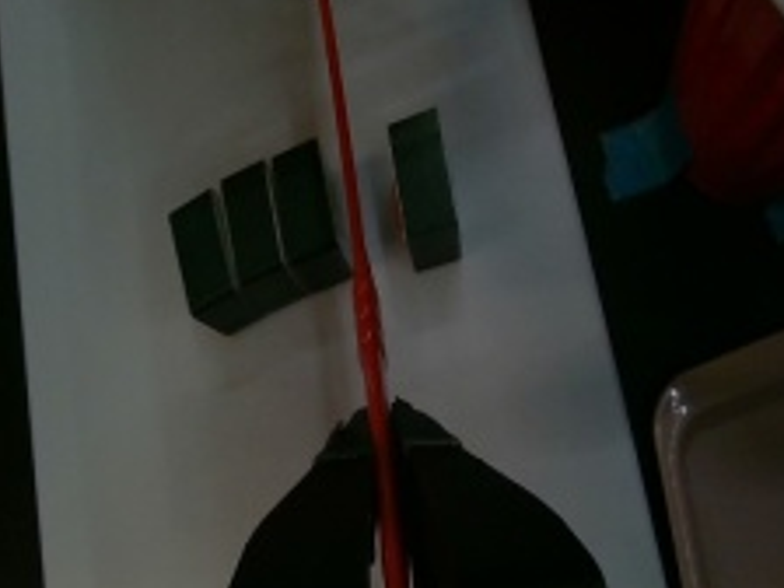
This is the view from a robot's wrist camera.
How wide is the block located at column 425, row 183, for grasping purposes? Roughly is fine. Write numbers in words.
Two centimetres.

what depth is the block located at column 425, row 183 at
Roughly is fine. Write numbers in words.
Twenty-one centimetres.

